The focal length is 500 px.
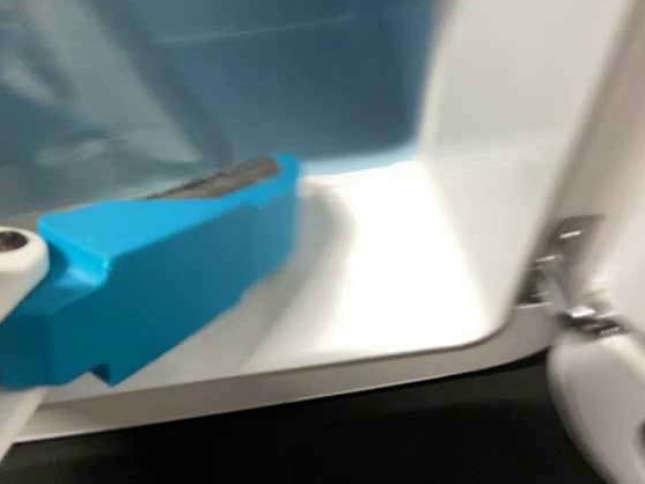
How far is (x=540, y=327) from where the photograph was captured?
0.160m

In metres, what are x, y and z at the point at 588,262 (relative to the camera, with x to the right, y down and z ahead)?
(0.067, 0.005, 0.130)

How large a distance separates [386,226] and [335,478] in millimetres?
91

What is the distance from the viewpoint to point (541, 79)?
0.119 metres

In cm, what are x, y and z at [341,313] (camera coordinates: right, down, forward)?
(0.6, 2.4, 17.2)

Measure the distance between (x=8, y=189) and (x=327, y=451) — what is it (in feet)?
0.577

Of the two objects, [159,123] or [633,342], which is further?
[159,123]

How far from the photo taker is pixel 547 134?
0.389 feet

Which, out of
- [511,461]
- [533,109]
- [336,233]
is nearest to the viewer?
[533,109]

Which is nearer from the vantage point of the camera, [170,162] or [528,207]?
[528,207]

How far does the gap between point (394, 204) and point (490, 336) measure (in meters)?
0.066

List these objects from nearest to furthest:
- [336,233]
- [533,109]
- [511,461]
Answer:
[533,109] < [511,461] < [336,233]

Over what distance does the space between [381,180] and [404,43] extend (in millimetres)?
55

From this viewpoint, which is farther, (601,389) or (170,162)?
(170,162)

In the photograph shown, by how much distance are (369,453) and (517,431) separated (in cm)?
4.9

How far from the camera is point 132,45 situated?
0.646 feet

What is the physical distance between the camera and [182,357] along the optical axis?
0.538 feet

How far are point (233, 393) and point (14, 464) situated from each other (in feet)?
0.265

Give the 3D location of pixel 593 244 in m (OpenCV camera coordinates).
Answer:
(0.067, 0.001, 0.127)

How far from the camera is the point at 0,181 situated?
0.721 ft

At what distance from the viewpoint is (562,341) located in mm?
151

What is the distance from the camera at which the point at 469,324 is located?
165mm

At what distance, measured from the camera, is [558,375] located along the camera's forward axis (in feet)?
0.523
